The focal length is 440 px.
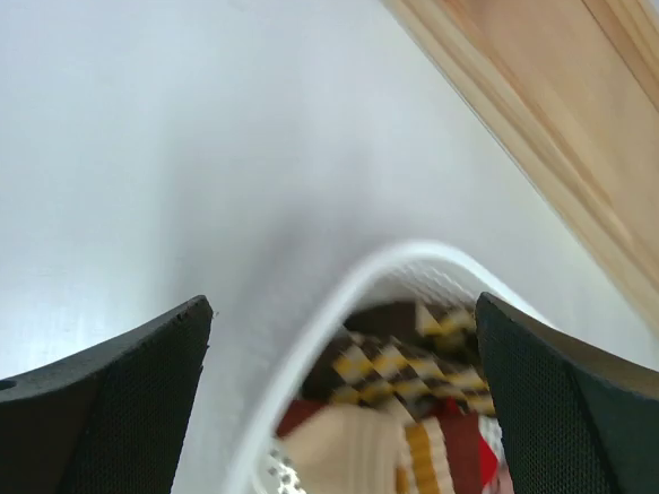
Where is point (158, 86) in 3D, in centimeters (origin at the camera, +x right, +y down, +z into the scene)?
(-12.1, -11.4, 31.7)

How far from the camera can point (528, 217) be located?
433 mm

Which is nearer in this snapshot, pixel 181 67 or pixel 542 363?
pixel 542 363

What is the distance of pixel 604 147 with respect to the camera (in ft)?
1.565

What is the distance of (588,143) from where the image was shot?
18.44 inches

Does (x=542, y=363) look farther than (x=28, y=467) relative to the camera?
Yes

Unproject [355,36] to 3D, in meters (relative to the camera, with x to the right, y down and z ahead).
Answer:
(0.022, -0.181, 0.380)

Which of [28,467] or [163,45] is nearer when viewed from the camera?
[28,467]

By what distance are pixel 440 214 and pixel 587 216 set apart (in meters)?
0.155

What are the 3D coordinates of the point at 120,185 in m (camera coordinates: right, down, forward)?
(-0.141, -0.041, 0.301)

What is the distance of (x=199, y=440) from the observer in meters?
0.303

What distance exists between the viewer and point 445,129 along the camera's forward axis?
406 mm

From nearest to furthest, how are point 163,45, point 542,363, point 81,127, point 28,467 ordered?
point 28,467 → point 542,363 → point 81,127 → point 163,45

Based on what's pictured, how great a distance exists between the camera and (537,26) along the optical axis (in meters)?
0.455

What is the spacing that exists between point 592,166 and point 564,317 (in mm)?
167

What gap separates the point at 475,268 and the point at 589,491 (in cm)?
22.6

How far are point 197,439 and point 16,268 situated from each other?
158mm

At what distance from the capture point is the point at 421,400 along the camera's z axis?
356 millimetres

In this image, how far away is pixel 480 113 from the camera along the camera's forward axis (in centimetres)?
41.6

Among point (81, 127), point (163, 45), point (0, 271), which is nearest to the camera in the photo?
point (0, 271)

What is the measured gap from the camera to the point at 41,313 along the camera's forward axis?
0.278 metres

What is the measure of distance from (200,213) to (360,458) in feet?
0.641

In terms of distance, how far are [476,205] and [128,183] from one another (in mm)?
294
